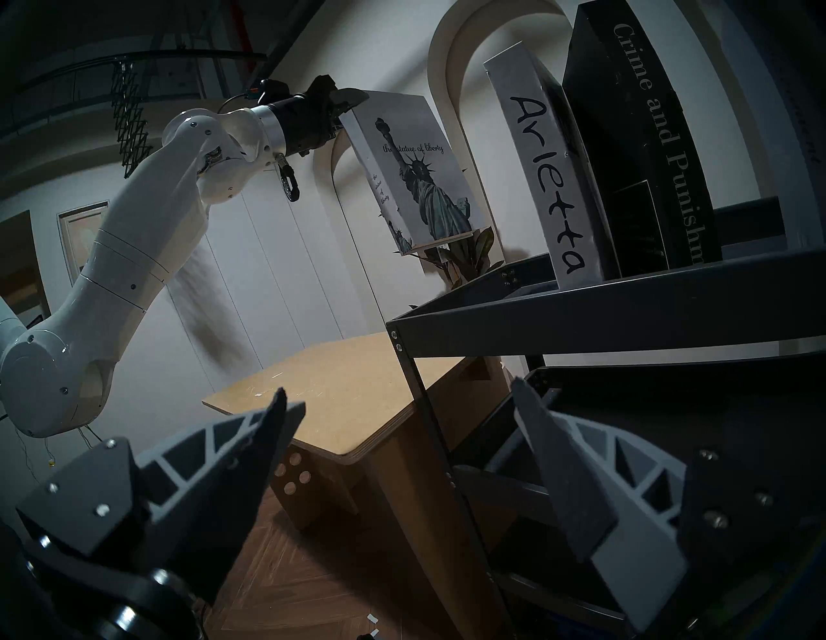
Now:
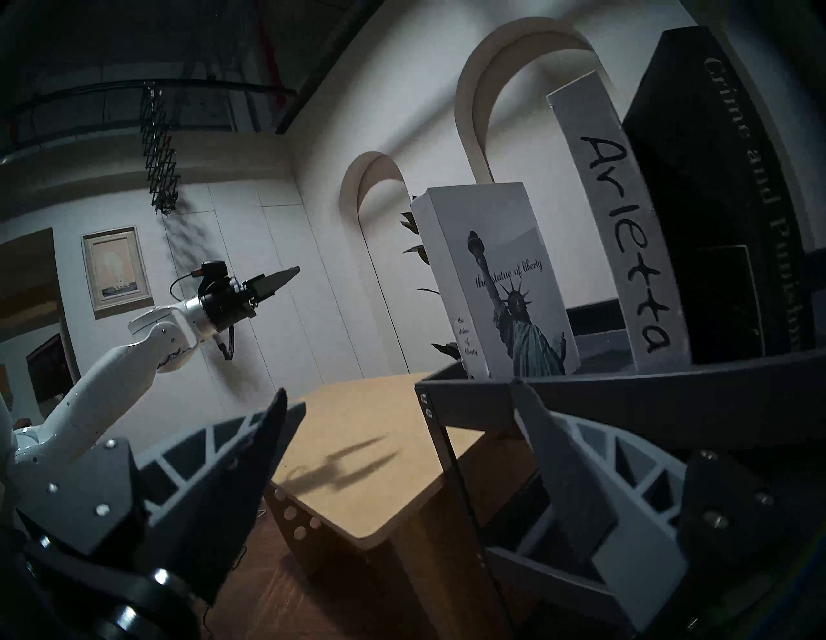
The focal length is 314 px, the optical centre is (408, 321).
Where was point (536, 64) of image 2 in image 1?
[507, 27]
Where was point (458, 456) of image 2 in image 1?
[427, 387]
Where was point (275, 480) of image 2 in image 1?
hidden
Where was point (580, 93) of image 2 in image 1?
[514, 59]
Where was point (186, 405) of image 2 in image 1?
[170, 376]
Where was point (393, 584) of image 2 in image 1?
[380, 530]
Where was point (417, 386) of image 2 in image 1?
[388, 325]
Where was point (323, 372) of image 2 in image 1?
[305, 338]
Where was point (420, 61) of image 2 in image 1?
[393, 22]
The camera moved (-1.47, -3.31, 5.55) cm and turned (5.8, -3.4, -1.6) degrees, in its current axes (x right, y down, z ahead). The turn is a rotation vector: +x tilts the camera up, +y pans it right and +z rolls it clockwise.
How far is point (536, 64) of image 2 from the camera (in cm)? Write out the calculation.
Match in image 1: (507, 27)
Lens distortion: too large to triangulate
Depth by eye ≈ 144.8 cm
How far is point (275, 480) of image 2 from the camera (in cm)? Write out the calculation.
Match in image 1: hidden, so can't triangulate
Depth by eye ≈ 58.5 cm
